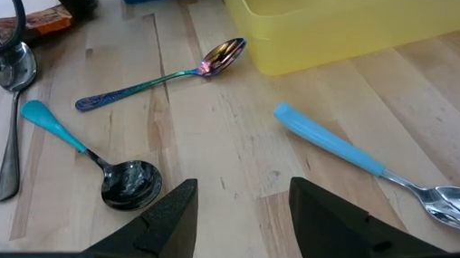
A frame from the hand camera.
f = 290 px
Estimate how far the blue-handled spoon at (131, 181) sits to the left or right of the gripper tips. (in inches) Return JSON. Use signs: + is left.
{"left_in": 2.8}
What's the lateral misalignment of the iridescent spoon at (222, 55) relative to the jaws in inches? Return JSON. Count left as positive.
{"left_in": 0.3}
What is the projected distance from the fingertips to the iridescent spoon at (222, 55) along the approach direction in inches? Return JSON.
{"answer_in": 7.6}
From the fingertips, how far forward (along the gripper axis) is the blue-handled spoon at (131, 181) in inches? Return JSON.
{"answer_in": 3.4}
